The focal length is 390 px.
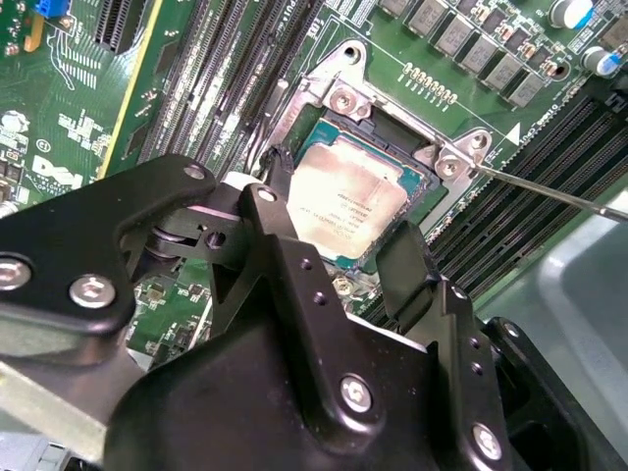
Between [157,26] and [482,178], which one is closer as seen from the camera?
[157,26]

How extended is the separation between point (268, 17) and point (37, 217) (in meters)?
0.089

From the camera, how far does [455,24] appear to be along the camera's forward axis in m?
0.116

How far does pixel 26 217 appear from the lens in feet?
0.231

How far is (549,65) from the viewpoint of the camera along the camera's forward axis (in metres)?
0.127

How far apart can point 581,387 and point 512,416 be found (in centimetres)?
5.2

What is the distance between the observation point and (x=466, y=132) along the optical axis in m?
0.141

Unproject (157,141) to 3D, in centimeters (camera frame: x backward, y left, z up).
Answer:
(-14.3, 5.7, 3.3)

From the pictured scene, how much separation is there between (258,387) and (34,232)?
1.88 inches

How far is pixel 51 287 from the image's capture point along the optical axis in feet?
0.199

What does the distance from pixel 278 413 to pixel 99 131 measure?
5.10 inches

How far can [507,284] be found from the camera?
17.9cm

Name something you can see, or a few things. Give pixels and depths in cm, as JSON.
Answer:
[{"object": "cpu", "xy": [355, 201], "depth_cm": 15.0}]

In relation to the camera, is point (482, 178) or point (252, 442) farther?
point (482, 178)

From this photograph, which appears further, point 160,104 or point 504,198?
point 504,198

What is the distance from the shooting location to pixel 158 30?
98 millimetres

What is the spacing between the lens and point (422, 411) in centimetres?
7.8

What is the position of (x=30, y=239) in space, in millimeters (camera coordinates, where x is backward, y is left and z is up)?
(-66, 49, -1)
